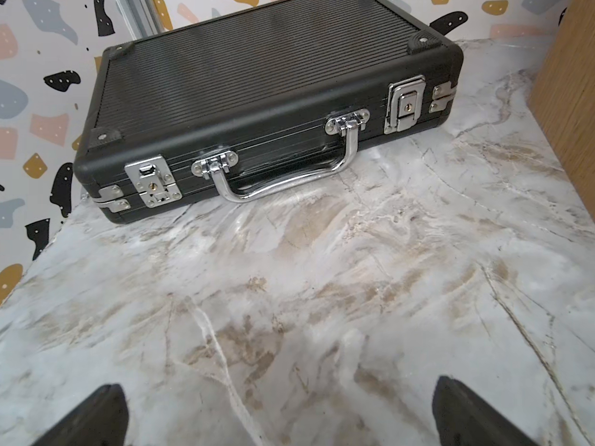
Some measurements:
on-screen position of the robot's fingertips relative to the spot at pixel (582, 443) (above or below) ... above
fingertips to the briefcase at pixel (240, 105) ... 18.8 cm
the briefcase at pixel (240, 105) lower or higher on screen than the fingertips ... higher
